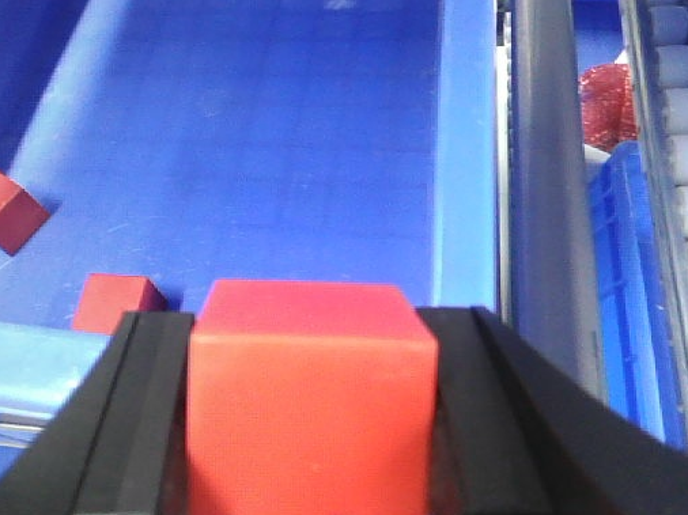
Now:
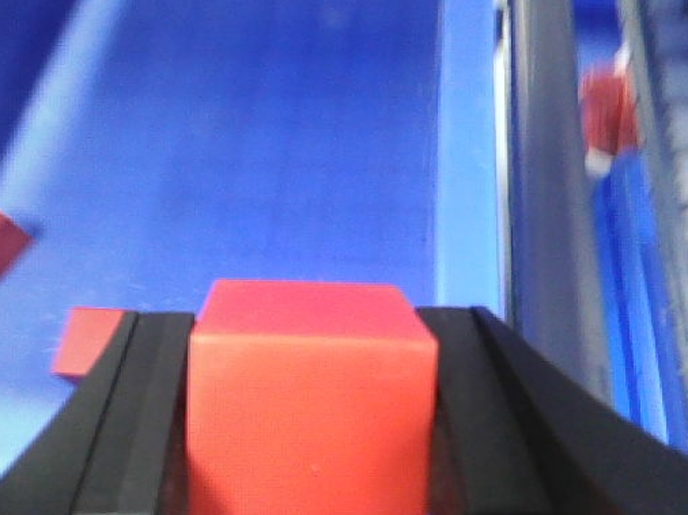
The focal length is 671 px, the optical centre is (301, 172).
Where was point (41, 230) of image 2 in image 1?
[58, 205]
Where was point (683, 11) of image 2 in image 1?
[680, 2]
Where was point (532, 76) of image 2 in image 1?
[532, 61]
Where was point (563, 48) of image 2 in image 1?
[564, 37]
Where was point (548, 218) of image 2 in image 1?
[546, 194]
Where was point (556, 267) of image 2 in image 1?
[553, 240]
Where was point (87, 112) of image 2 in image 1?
[102, 94]
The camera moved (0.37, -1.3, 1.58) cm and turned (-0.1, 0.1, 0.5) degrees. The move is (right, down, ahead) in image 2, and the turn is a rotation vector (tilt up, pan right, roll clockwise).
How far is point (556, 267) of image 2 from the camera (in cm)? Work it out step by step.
Match in image 1: (553, 240)
Lens distortion: small
Corrected for the turn = (553, 240) rotated by (0.1, -0.1, -0.5) degrees = (552, 237)
Parallax in y = 237 - 267 = -30 px
Pixels from centre = 237 - 172 = 65 px
Depth = (focal length × move down - pixels from centre × move ahead) / parallax = (671 × (-1.3) - 65 × 1.58) / (-30) = (-872.3 - 102.7) / (-30) = -975 / (-30) = 32.5 cm
